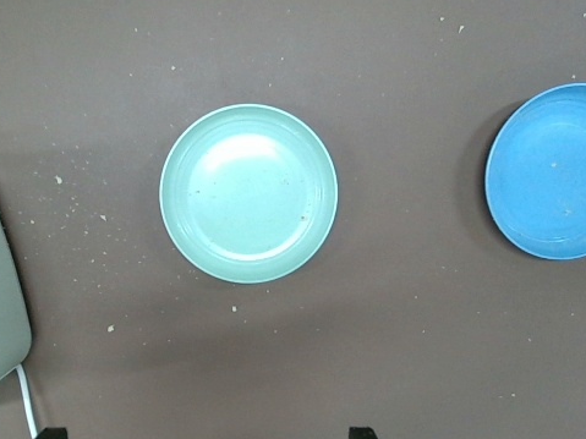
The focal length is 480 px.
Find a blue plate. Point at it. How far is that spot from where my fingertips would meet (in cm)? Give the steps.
Where the fingertips would meet: at (210, 437), depth ~ 16.4 cm
Blue plate: at (558, 158), depth ~ 54.5 cm
Forward = object depth - fingertip depth = 54.5 - 16.4 = 38.1 cm
Right of the fingertips ~ 38.0 cm
Down from the fingertips ~ -17.8 cm
Distance = sqrt(forward**2 + right**2 + down**2) = sqrt(38.1**2 + 38.0**2 + (-17.8)**2) = 56.7 cm
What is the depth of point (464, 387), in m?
0.60
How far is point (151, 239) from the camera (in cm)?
55.6
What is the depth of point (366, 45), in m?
0.53
